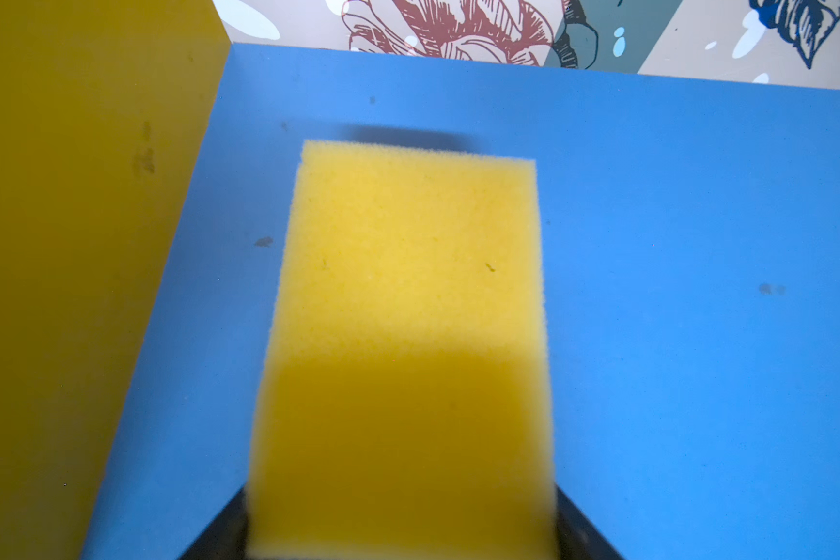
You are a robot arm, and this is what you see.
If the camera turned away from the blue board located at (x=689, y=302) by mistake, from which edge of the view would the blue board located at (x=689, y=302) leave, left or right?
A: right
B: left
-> A
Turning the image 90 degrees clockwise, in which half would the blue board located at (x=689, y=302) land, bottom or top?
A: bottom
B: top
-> A
